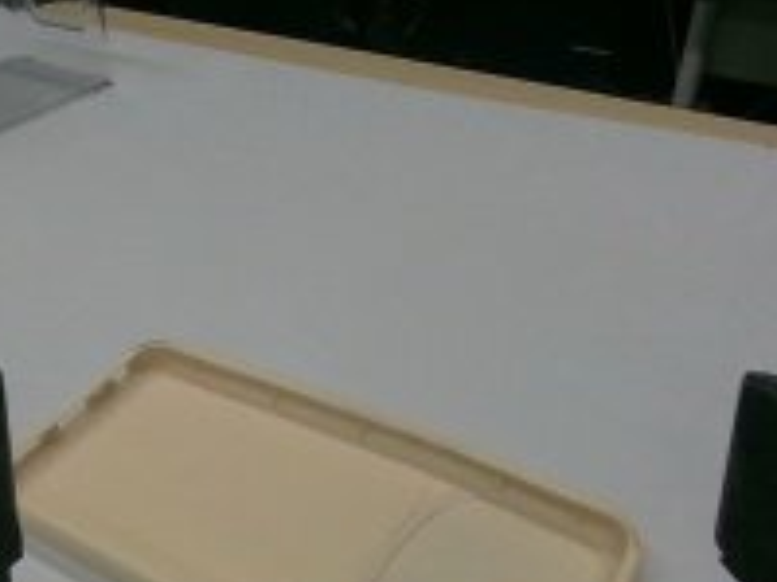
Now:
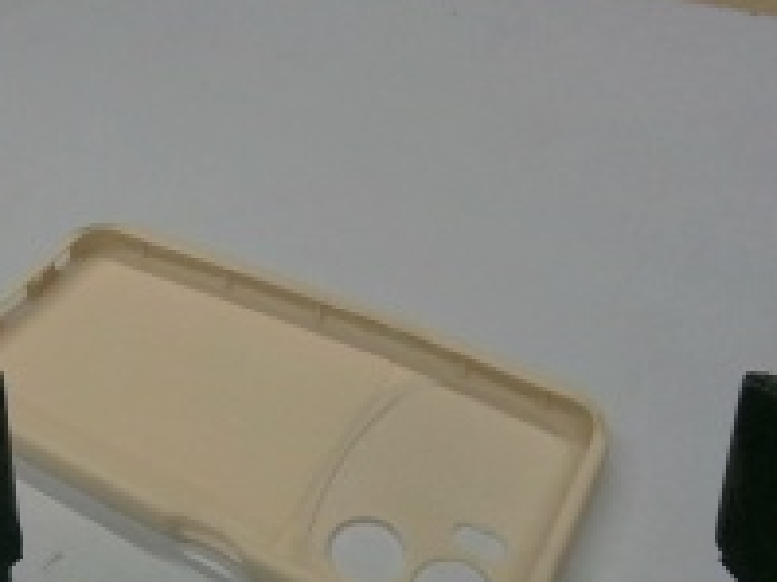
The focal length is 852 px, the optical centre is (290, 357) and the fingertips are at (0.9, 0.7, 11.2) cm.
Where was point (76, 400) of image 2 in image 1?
[131, 506]
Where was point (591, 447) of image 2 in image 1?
[625, 560]
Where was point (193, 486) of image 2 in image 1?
out of view
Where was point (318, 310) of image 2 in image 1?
[360, 424]
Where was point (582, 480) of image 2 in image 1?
out of view
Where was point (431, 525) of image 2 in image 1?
out of view
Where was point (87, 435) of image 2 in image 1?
[141, 540]
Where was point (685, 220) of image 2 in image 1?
[710, 342]
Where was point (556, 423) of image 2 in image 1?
[590, 537]
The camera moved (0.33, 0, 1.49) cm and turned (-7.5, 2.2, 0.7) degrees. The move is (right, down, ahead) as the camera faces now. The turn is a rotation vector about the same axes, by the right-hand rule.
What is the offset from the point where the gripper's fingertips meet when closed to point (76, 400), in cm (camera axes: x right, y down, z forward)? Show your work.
Match in image 1: (131, 506)
Lens distortion: small
Without the rotation = (131, 506) rotated by (7.5, -2.2, -0.7) degrees = (101, 396)
Shift in x = 101 - 76 = 25 px
Pixels from centre = 101 - 290 = -189 px
Depth = (focal length * move right - pixels from centre * move ahead) / shift = (852 * 0.33 - (-189) * 1.49) / 25 = (281.16 - (-281.61)) / 25 = 562.77 / 25 = 22.5 cm
Right of the camera = (x - centre x) * depth / focal length = (76 - 290) * 22.5 / 852 = -5.7 cm
Down from the camera = (y - centre y) * depth / focal length = (400 - 357) * 22.5 / 852 = 1.1 cm
Offset = (right, down, depth) - fingertips = (-5.7, 1.1, 22.5) - (0.9, 0.7, 11.2) = (-6.6, 0.4, 11.3) cm
Would the fingertips close on that exact spot? no
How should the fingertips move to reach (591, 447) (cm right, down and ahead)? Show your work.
Match in image 1: (625, 560)
Lens distortion: small
Without the rotation = (625, 560) rotated by (7.5, -2.2, -0.7) degrees = (583, 439)
Shift in x = 583 - 591 = -8 px, too small to triangulate
Depth ~ 20.1 cm
Right of the camera = (x - centre x) * depth / focal length = (591 - 290) * 20.1 / 852 = 7.1 cm
Down from the camera = (y - centre y) * depth / focal length = (447 - 357) * 20.1 / 852 = 2.1 cm
Offset = (right, down, depth) - fingertips = (7.1, 2.1, 20.1) - (0.9, 0.7, 11.2) = (6.2, 1.4, 8.9) cm
Would the fingertips close on that exact spot? no
